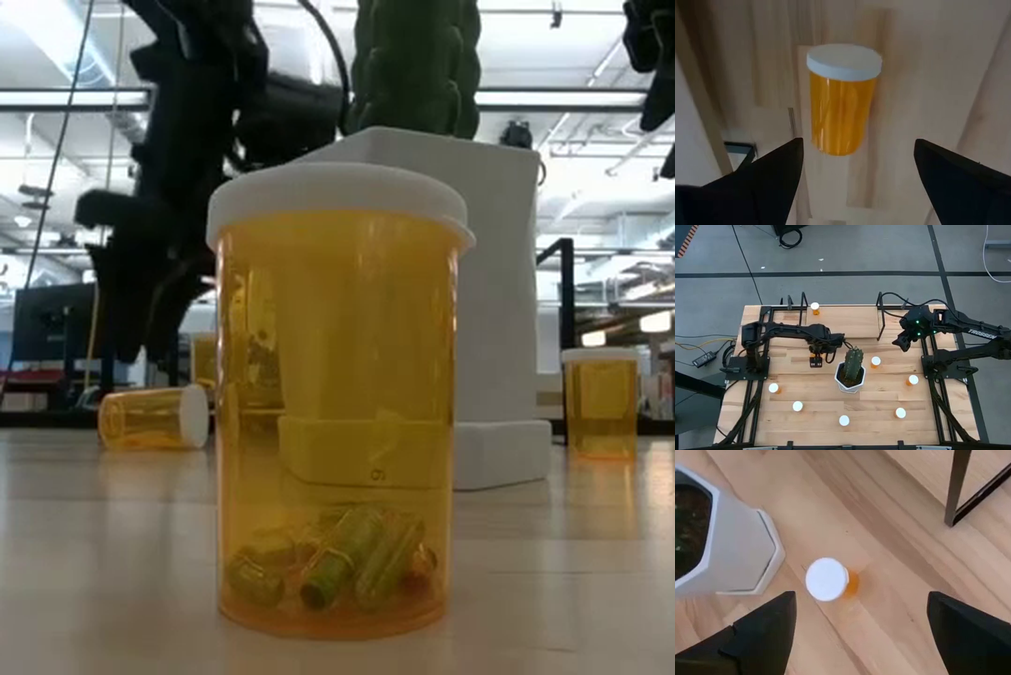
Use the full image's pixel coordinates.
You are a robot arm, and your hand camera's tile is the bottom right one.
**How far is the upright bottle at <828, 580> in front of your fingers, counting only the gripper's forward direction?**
15.5 cm

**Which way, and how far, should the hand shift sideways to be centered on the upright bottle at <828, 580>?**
2.2 cm left

